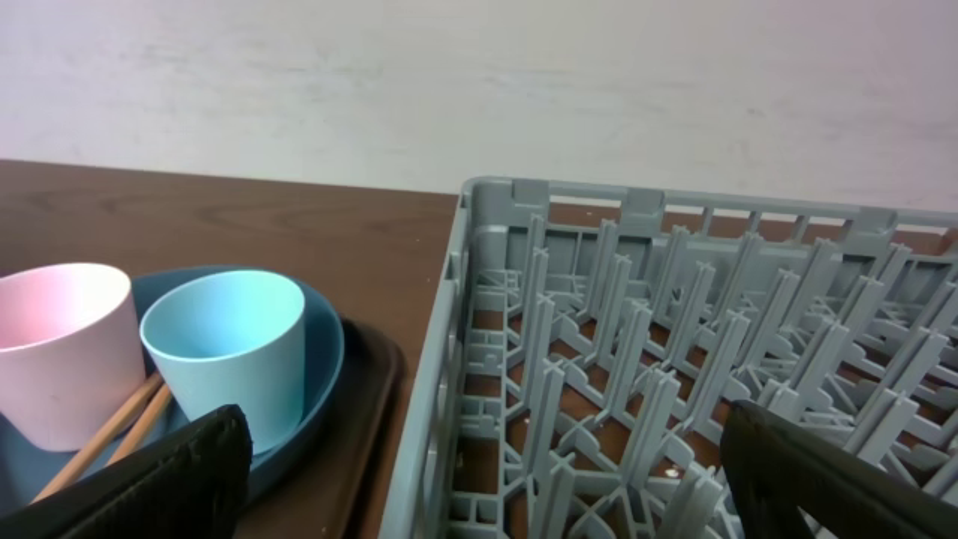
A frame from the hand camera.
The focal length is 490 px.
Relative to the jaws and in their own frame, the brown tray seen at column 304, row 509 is 9cm to the left, 14cm down and 10cm forward.
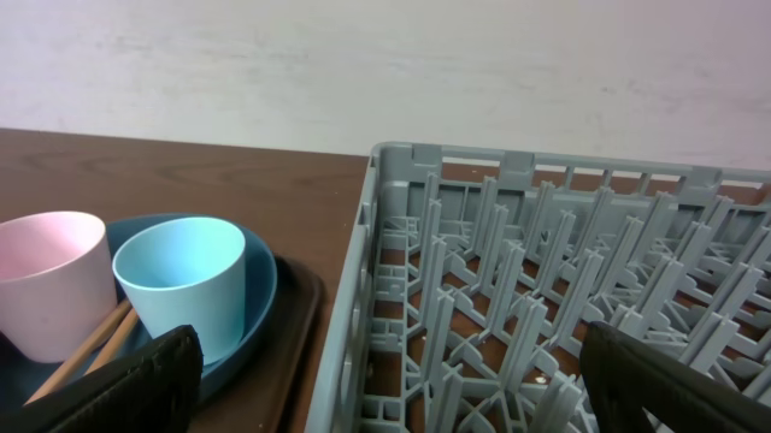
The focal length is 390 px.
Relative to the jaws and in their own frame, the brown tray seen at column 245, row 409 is 9cm to the left, 14cm down and 10cm forward.
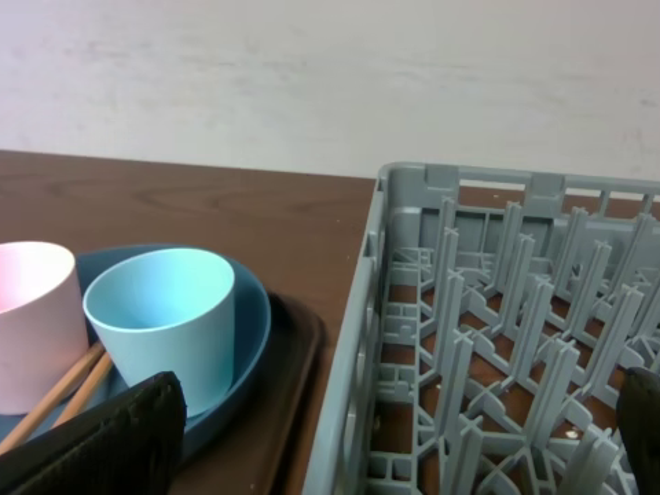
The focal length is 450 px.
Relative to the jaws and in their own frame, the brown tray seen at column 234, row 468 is 9cm to the left, 14cm down and 10cm forward.
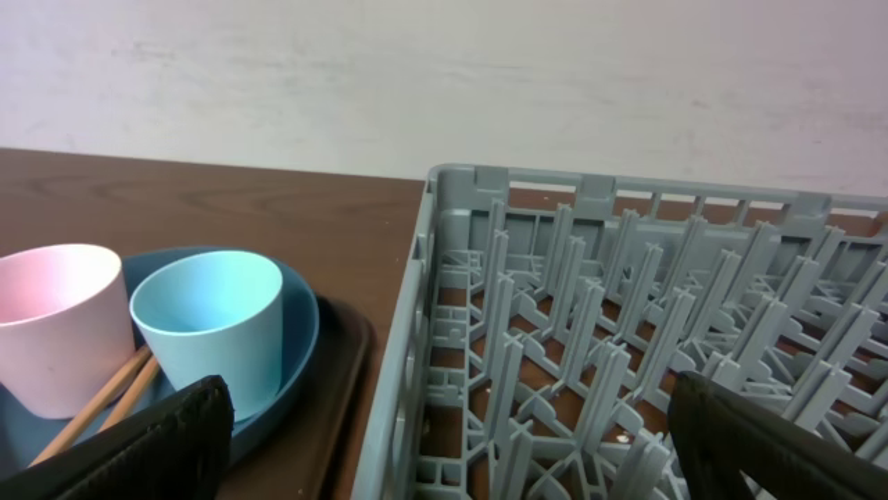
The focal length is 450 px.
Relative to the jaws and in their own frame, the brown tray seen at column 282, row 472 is 9cm to the left, 14cm down and 10cm forward.
